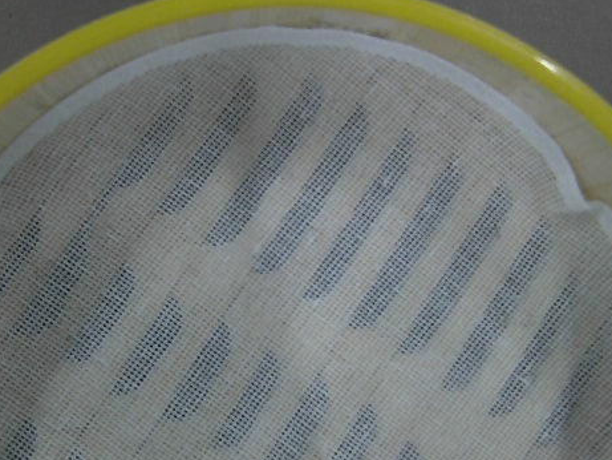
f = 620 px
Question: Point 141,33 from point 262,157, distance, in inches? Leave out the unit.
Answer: 1.9

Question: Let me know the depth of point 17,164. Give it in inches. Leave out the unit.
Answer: 6.0

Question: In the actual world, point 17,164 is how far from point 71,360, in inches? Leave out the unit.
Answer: 2.1

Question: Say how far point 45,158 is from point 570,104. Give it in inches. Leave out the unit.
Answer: 5.1

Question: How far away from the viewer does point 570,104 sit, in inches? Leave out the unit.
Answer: 5.8

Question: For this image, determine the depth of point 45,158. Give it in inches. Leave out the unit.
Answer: 6.2

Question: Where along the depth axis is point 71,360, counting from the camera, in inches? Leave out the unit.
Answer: 6.3

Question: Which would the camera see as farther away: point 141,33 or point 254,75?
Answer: point 254,75

